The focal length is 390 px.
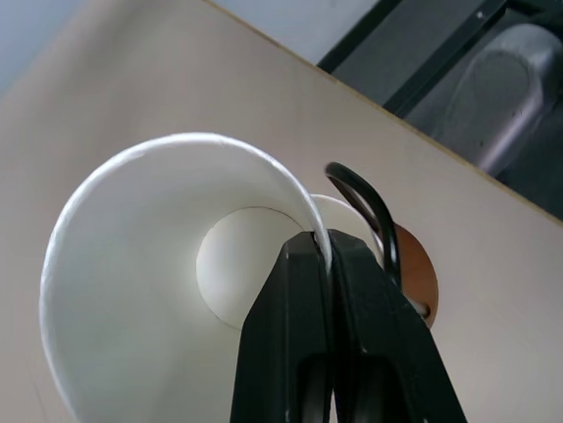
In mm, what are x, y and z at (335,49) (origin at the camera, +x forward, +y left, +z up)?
(1043, -146, 437)

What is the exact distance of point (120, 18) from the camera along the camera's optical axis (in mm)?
461

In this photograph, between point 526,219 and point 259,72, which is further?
point 259,72

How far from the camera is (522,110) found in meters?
0.379

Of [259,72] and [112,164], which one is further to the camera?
[259,72]

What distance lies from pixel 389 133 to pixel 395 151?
16 millimetres

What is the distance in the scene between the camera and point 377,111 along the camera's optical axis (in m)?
0.299

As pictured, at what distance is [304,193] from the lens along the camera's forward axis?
0.277 feet

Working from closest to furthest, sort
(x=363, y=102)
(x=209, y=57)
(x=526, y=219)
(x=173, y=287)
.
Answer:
(x=173, y=287) → (x=526, y=219) → (x=363, y=102) → (x=209, y=57)

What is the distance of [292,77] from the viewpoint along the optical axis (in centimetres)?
33.6

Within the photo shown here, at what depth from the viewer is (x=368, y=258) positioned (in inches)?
2.94

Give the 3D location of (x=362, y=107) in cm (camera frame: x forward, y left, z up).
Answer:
(30.4, -6.3, 8.2)

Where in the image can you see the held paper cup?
(139, 300)

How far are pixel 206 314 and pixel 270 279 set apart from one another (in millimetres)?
88

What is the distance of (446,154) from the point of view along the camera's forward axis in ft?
0.885

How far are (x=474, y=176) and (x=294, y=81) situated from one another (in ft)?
0.541

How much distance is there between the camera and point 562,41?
367 millimetres

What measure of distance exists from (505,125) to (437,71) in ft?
2.105
